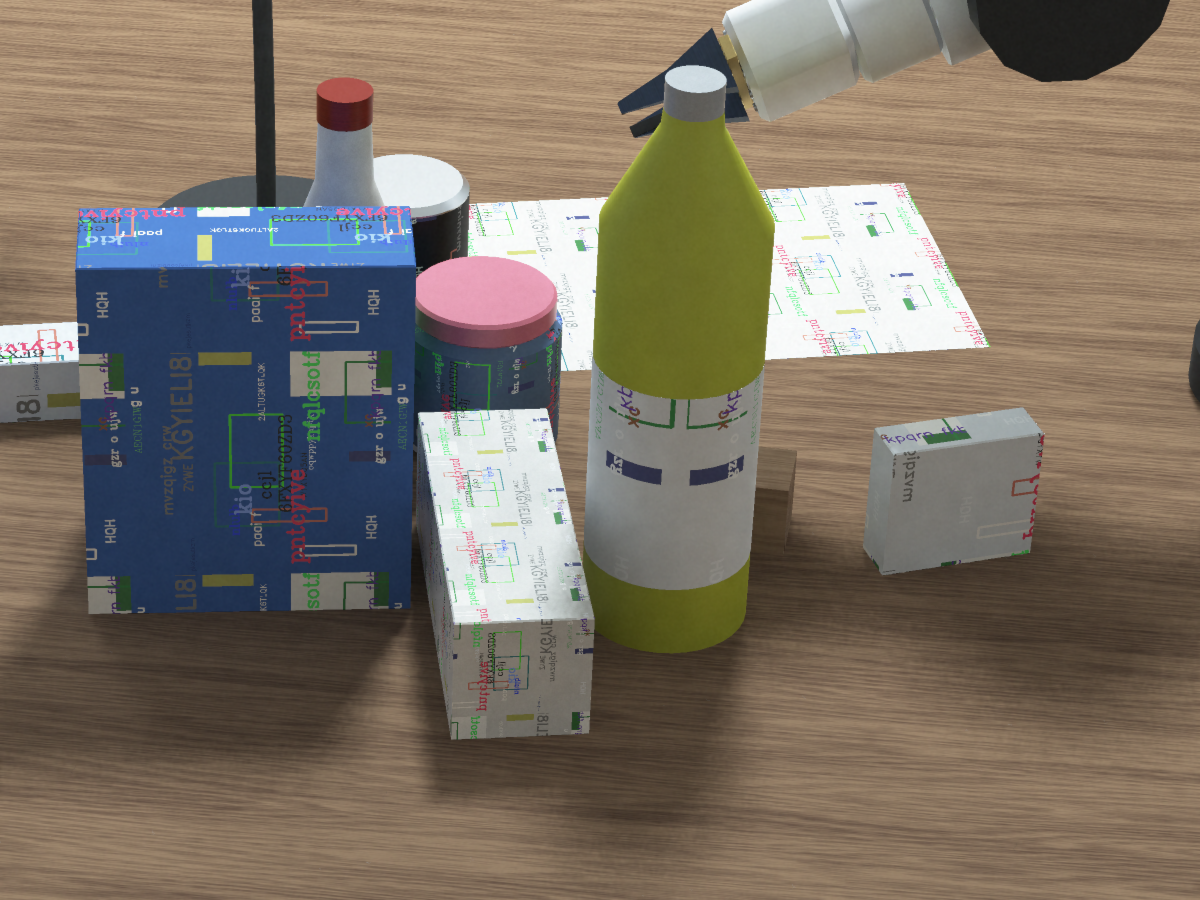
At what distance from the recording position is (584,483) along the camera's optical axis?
204.1 cm

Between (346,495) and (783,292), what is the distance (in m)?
0.440

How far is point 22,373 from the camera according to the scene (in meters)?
2.053

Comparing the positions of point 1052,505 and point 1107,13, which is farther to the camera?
point 1052,505

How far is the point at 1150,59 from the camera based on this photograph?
253.5 centimetres

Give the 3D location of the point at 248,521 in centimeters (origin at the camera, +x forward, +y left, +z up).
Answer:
(189.0, 18.2, -3.7)

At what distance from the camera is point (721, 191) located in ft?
5.848

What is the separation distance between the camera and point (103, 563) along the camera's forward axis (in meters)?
1.895

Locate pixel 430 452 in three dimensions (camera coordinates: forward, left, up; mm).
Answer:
(1927, 90, -1)

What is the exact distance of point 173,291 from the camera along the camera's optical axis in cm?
181.3

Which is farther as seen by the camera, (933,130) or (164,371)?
(933,130)

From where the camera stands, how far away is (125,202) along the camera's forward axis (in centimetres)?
229.7

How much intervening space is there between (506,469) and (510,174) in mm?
474

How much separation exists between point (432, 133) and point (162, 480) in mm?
580

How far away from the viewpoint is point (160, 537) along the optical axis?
189.0 centimetres

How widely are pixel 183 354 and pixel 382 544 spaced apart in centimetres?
15.4
